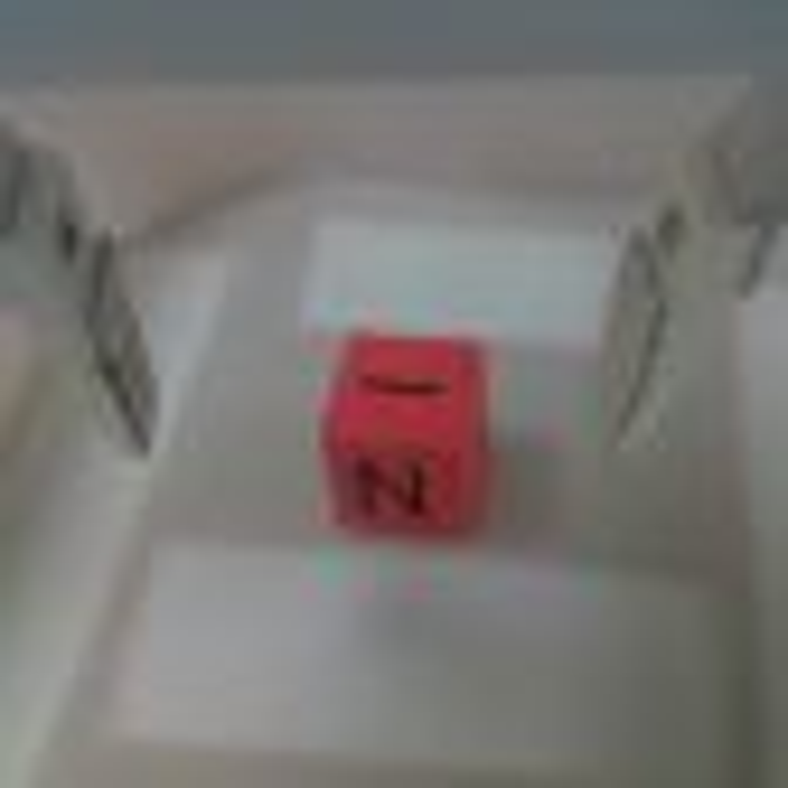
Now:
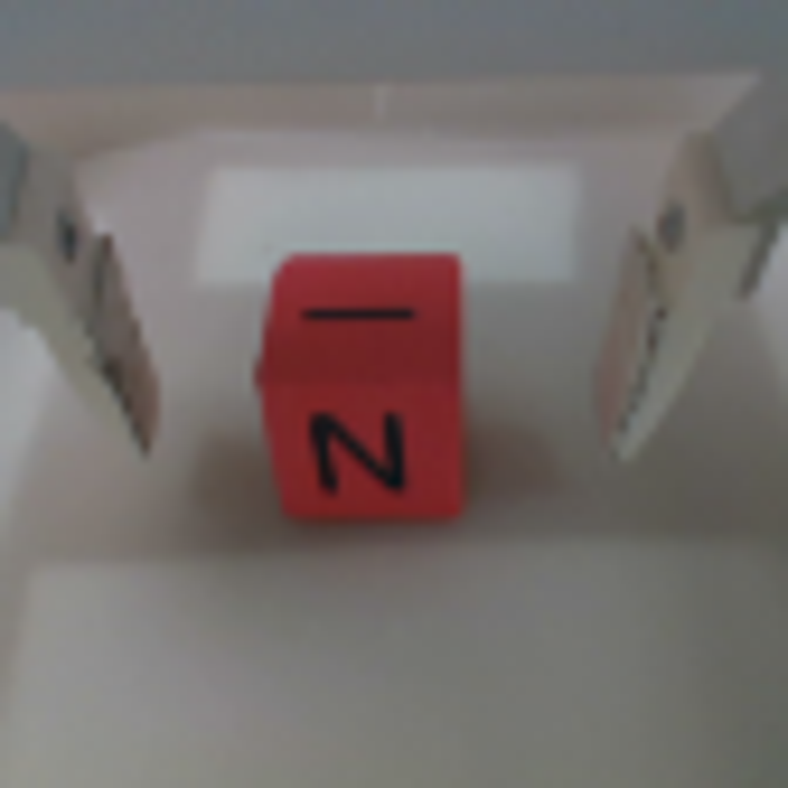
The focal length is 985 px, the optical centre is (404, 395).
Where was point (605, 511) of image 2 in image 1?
[583, 548]
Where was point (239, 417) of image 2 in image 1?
[314, 440]
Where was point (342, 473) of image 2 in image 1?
[380, 501]
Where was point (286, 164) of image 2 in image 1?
[378, 220]
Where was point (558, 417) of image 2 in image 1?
[562, 466]
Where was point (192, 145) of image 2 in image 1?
[305, 196]
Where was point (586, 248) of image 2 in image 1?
[614, 319]
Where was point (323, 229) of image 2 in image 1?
[401, 283]
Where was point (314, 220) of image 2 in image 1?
[394, 274]
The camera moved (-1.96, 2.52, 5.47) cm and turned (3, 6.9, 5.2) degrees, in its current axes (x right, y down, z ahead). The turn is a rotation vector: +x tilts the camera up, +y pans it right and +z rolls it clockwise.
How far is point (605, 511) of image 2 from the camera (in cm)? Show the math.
Match in image 1: (583, 548)
Lens distortion: small
Without the rotation = (583, 548) rotated by (-3, -6.9, -5.2) degrees = (479, 587)
Parallax in x = 479 − 605 = -126 px
Pixels from centre = 479 − 404 = 75 px
Depth = (focal length × move right − pixels from centre × move ahead) / parallax = (985 × (-1.96) − 75 × 5.47) / (-126) = (-1930.6 − 410.25) / (-126) = -2340.85 / (-126) = 18.6 cm
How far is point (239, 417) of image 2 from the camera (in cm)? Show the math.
Match in image 1: (314, 440)
Lens distortion: small
Without the rotation = (314, 440) rotated by (-3, -6.9, -5.2) degrees = (199, 507)
Parallax in y = 507 − 417 = 90 px
Pixels from centre = 507 − 395 = 112 px
Depth = (focal length × move down − pixels from centre × move ahead) / parallax = (985 × 2.52 − 112 × 5.47) / 90 = (2482.2 − 612.64) / 90 = 1869.56 / 90 = 20.8 cm
